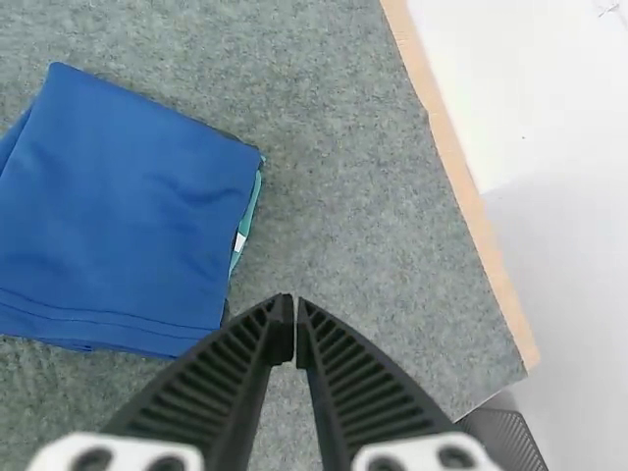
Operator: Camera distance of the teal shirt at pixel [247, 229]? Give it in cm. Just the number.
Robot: 35.0
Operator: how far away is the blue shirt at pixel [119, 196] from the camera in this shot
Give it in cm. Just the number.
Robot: 27.4
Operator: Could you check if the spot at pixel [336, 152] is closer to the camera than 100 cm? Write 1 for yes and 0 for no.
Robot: 1
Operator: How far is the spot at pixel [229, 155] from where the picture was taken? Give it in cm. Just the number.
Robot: 30.5
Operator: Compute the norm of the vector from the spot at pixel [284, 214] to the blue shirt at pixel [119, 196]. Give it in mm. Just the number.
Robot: 143
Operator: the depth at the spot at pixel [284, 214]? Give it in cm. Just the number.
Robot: 38.3
